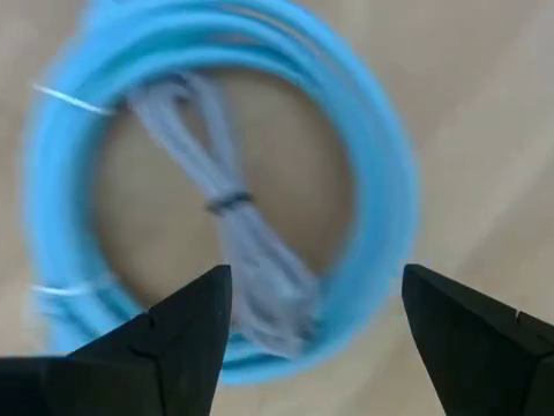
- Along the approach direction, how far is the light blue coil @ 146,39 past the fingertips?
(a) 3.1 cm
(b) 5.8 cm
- (a)
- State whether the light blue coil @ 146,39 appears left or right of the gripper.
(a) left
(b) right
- (a)
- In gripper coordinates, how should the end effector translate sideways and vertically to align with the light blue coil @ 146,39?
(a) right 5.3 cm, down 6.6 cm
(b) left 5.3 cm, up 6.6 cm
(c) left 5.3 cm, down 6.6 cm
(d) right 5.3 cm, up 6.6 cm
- (b)
